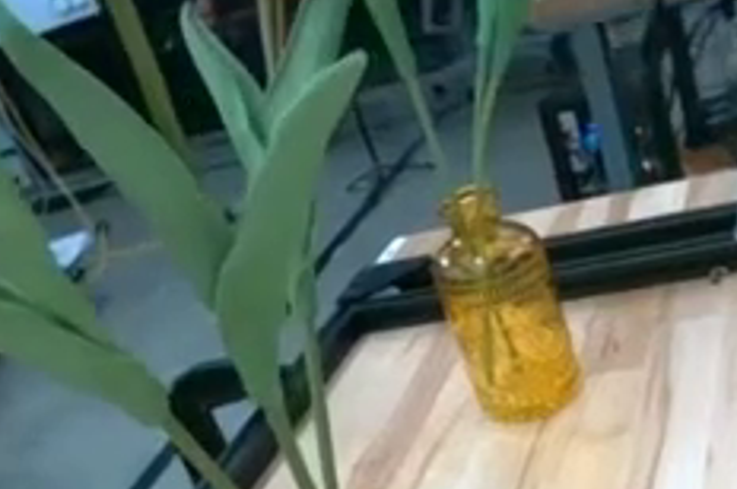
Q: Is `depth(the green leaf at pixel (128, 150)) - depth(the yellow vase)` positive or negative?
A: negative
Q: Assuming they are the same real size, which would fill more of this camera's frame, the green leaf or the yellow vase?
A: the green leaf
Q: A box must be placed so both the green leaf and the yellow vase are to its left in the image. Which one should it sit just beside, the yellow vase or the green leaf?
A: the yellow vase
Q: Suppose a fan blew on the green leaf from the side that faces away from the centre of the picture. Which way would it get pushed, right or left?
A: right
